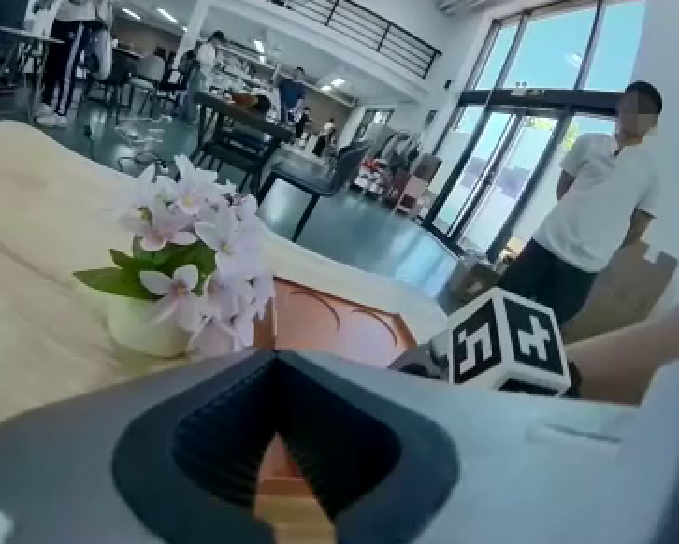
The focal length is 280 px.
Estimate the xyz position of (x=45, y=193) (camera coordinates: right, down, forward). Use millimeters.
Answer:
(-506, -113, 312)

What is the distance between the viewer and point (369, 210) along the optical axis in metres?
4.06

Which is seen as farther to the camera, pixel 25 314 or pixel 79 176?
pixel 79 176

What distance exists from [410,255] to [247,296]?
119.67 inches

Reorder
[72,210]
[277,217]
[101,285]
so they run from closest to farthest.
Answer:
[101,285] → [72,210] → [277,217]

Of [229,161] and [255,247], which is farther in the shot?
[229,161]

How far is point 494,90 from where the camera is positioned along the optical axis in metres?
3.92

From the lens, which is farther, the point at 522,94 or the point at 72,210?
the point at 522,94

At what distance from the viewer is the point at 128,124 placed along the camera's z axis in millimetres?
2043

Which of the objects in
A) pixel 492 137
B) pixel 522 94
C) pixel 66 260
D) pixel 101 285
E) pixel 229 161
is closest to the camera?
pixel 101 285

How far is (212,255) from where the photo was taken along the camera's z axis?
0.22 meters

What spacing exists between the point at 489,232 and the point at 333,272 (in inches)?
145.68

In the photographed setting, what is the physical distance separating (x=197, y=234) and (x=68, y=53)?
87.96 inches

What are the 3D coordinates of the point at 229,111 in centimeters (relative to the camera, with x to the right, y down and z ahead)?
(-55.8, -84.2, 123.9)

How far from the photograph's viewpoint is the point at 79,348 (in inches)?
8.40

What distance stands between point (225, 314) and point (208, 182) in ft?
0.42

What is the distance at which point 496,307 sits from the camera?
0.694ft

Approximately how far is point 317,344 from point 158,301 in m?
0.19

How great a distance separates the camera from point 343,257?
2.19 meters

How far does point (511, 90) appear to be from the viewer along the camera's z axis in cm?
361.0

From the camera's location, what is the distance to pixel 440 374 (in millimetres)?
261

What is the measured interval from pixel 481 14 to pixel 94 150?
6.55 metres

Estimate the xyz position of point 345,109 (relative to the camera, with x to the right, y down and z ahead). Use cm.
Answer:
(24.1, -336.8, 534.2)
